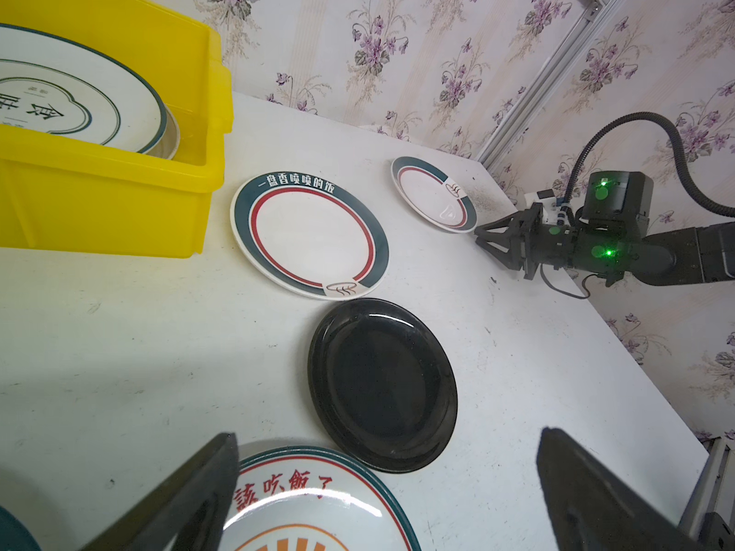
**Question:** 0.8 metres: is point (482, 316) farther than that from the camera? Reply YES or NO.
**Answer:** NO.

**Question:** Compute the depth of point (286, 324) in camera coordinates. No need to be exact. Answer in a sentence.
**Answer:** Point (286, 324) sits about 0.29 metres away.

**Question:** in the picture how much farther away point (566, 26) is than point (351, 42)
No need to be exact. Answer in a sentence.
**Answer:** The gap is 0.11 metres.

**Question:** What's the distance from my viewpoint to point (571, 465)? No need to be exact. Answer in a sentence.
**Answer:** It's about 0.08 metres away.

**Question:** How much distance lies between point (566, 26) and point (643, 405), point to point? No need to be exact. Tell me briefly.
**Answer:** ~0.73 metres

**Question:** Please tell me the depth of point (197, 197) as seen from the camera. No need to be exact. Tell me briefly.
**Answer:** Roughly 0.23 metres.

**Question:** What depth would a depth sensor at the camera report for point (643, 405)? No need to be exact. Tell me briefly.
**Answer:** Close to 0.46 metres.

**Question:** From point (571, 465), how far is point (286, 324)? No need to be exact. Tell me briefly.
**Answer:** roughly 0.25 metres

